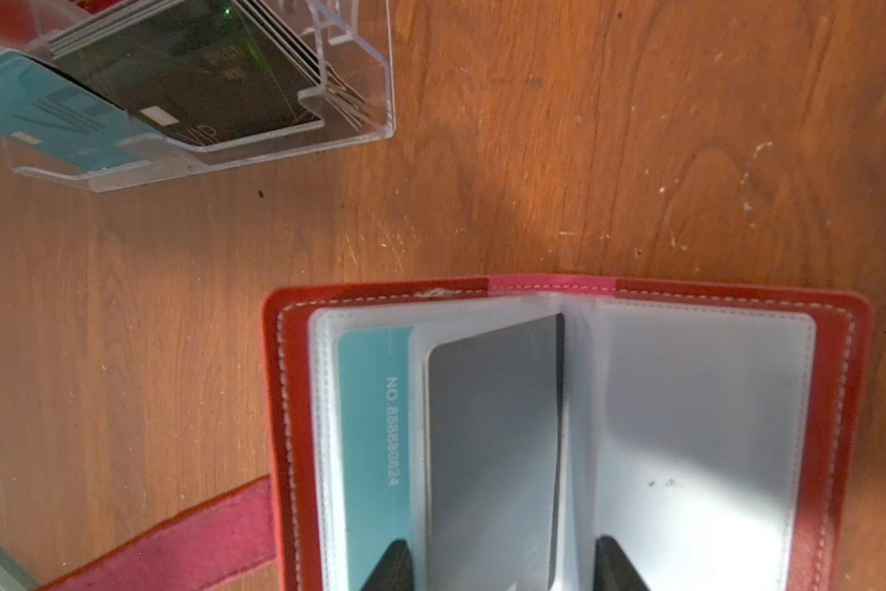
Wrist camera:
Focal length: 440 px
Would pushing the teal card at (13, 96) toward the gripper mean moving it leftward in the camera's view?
no

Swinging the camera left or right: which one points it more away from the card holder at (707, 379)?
left

